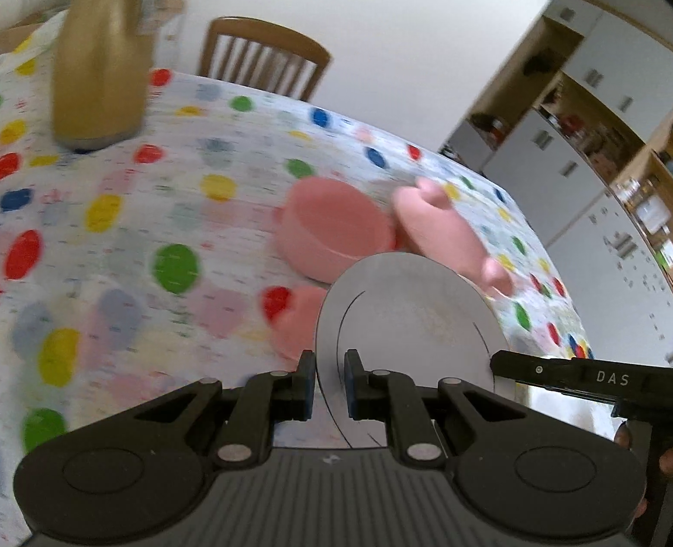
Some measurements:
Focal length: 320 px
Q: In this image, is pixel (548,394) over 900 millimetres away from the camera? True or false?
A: False
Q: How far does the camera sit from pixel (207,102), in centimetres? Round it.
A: Roughly 44 centimetres from the viewpoint.
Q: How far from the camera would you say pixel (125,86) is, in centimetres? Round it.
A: I'd estimate 27 centimetres.
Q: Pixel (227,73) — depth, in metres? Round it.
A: 1.01 metres from the camera.
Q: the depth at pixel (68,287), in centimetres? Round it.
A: Looks like 20 centimetres.
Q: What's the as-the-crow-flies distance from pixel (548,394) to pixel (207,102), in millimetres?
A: Somewhere around 703 millimetres.
